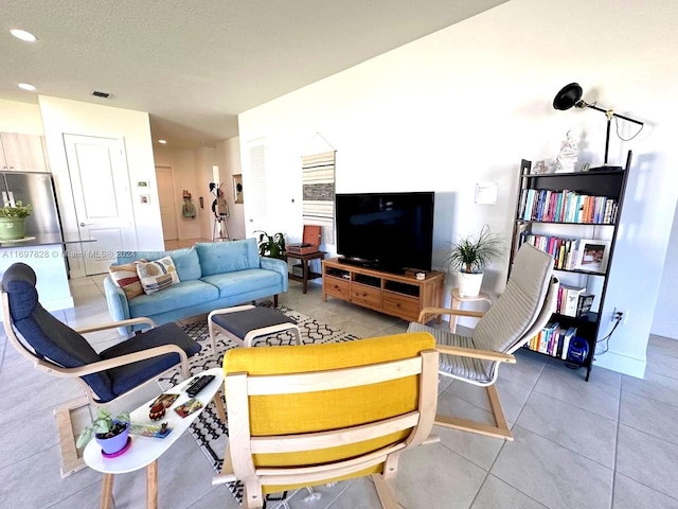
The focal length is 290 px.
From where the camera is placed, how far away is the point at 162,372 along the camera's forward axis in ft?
5.43

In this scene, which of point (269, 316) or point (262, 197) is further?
point (262, 197)

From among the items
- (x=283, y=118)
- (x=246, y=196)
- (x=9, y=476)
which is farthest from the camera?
(x=246, y=196)

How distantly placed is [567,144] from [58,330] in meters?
3.37

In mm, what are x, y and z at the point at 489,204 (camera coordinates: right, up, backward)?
(1365, 455, -2645)

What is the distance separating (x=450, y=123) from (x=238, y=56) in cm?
243

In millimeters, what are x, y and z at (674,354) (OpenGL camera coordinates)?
(2837, -847, -2475)

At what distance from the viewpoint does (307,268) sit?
4227 millimetres

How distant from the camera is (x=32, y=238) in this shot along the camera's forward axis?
345 cm

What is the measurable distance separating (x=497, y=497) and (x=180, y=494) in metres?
1.45

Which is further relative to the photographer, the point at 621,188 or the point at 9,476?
the point at 621,188

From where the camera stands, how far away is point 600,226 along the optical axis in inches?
87.3

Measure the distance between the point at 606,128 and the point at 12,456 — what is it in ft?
13.7

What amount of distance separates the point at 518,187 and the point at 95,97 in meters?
5.99

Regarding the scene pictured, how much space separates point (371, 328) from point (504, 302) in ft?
4.68

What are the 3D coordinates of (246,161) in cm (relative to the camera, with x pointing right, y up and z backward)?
(-176, 176, -554)

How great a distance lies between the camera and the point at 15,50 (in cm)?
312

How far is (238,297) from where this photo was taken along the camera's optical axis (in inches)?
127

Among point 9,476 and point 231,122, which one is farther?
point 231,122

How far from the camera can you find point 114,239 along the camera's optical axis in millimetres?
5359

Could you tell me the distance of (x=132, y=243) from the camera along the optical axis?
18.3 feet

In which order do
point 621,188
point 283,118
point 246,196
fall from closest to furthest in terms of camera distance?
point 621,188 → point 283,118 → point 246,196

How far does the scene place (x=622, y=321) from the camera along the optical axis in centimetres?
221
